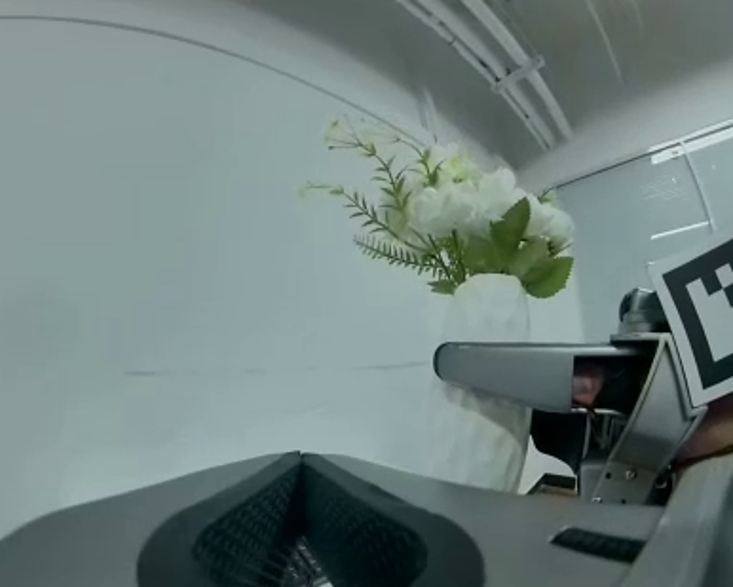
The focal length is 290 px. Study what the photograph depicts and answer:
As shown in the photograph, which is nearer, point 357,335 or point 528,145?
point 357,335

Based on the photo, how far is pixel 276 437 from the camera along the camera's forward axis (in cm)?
74.7

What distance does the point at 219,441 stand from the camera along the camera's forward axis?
25.13 inches

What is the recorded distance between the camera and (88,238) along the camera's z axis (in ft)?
1.670

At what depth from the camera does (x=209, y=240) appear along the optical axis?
73.4 centimetres

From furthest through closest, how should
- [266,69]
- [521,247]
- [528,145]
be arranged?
[528,145] > [266,69] > [521,247]

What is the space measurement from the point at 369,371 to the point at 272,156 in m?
0.851

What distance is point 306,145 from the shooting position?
3.423 ft

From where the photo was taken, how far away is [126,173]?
59.5 cm

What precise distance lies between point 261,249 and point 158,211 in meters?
0.323

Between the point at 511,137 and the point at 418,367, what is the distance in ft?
9.054

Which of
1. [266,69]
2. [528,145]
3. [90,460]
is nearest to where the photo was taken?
[90,460]

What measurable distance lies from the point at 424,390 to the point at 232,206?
1039 millimetres

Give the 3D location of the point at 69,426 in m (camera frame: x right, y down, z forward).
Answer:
(-0.666, 0.310, 0.399)

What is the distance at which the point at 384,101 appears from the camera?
5.016 ft

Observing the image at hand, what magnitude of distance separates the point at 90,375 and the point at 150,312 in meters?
0.219

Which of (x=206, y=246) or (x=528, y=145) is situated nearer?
(x=206, y=246)

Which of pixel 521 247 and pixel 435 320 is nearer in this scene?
pixel 521 247

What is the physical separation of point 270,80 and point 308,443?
4.566ft

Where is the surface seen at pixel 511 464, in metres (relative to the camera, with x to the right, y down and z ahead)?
(0.093, 0.102, 0.156)

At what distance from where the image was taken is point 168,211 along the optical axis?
0.665 m

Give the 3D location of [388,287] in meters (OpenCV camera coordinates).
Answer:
(0.089, -0.023, 1.169)

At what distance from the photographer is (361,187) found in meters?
1.188
